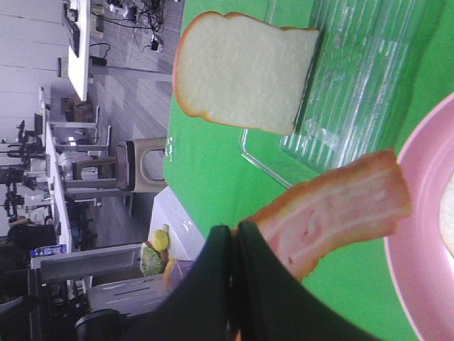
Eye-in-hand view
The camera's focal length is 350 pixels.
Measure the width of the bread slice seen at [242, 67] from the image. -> 13 centimetres
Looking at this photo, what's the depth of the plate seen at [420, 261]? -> 24 centimetres
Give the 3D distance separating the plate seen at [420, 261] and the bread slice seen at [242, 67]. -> 21 centimetres
